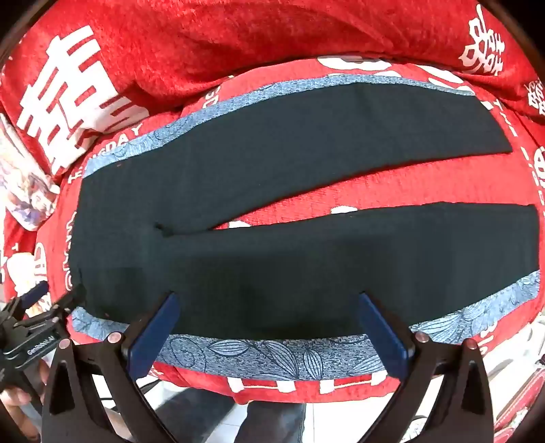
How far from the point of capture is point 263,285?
194 mm

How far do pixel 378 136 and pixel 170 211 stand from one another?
27.8 cm

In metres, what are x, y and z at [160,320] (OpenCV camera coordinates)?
(-0.055, 0.045, 0.089)

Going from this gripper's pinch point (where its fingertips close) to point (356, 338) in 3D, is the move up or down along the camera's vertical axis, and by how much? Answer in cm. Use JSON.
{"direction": "down", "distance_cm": 6.7}

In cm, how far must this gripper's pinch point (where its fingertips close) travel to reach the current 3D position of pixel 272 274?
6.5

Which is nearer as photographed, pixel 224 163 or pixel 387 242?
pixel 387 242

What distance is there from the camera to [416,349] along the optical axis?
2.27 inches

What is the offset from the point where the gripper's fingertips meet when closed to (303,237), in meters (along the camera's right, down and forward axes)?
(0.031, -0.033, 0.063)

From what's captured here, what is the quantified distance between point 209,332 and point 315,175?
199mm

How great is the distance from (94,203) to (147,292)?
26.1cm

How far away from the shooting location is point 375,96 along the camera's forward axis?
18.7 centimetres

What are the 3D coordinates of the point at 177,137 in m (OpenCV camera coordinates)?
(-0.147, -0.154, 0.289)

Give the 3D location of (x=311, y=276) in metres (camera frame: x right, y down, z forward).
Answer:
(0.039, 0.040, 0.187)

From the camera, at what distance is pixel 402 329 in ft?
0.232

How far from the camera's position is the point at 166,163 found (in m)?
0.286

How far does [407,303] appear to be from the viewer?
0.165 meters

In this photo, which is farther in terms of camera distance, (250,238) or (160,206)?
(160,206)

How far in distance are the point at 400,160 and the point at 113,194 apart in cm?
43.8

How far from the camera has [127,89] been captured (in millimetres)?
236

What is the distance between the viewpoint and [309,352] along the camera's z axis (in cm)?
18.2

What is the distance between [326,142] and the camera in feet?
0.644

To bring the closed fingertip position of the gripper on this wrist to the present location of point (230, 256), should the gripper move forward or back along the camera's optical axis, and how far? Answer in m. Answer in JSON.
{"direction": "forward", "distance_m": 0.072}

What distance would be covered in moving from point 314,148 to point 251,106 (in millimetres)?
118

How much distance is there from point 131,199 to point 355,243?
333mm
